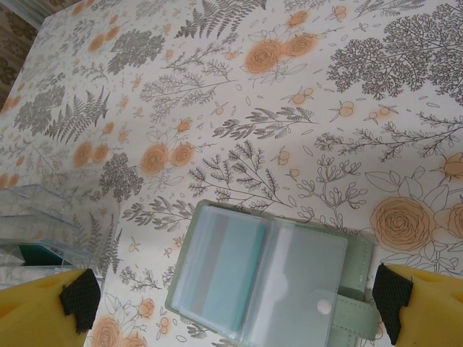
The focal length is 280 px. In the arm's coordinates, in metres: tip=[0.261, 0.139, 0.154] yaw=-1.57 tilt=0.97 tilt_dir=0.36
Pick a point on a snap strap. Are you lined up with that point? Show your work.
Snap strap: at (340, 319)
Going straight down, the gripper lands at: (321, 292)
Offset right in the picture ≈ 0.010 m
Offset up in the picture ≈ -0.017 m
Picture right, in the arm's axes = (cos(yaw), sin(yaw)) = (cos(-1.57), sin(-1.57)) = (0.001, -1.000)
Picture up, in the arm's axes = (-sin(yaw), cos(yaw)) = (1.000, 0.001)
Move = offset right × picture right + offset up × picture up = 0.010 × (0.001, -1.000) + (-0.017) × (1.000, 0.001) = (-0.017, -0.010) m
Goal = tip + move = (0.261, 0.139) + (-0.017, -0.010) = (0.244, 0.129) m
Length of the move = √((-0.017)² + (-0.010)²) = 0.01972 m
Lined up (within 0.02 m)? 0.01972 < 0.02, so yes
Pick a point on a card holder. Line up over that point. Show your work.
Card holder: at (289, 289)
Going straight down, the gripper lands at: (321, 292)
Offset right in the picture ≈ -0.023 m
Offset up in the picture ≈ 0.003 m
Picture right, in the arm's axes = (cos(yaw), sin(yaw)) = (cos(-1.57), sin(-1.57)) = (0.001, -1.000)
Picture up, in the arm's axes = (-sin(yaw), cos(yaw)) = (1.000, 0.001)
Move = offset right × picture right + offset up × picture up = -0.023 × (0.001, -1.000) + 0.003 × (1.000, 0.001) = (0.003, 0.023) m
Goal = tip + move = (0.261, 0.139) + (0.003, 0.023) = (0.264, 0.162) m
Length of the move = √(0.003² + 0.023²) = 0.023 m
Already lined up (within 0.02 m)? 0.023 ≥ 0.02, so no
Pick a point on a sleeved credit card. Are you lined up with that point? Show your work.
Sleeved credit card: at (221, 271)
Going straight down, the gripper lands at: (321, 292)
Offset right in the picture ≈ -0.078 m
Offset up in the picture ≈ 0.020 m
Picture right, in the arm's axes = (cos(yaw), sin(yaw)) = (cos(-1.57), sin(-1.57)) = (0.001, -1.000)
Picture up, in the arm's axes = (-sin(yaw), cos(yaw)) = (1.000, 0.001)
Move = offset right × picture right + offset up × picture up = -0.078 × (0.001, -1.000) + 0.020 × (1.000, 0.001) = (0.020, 0.078) m
Goal = tip + move = (0.261, 0.139) + (0.020, 0.078) = (0.281, 0.217) m
Length of the move = √(0.020² + 0.078²) = 0.081 m
Lined up (within 0.02 m)? 0.081 ≥ 0.02, so no
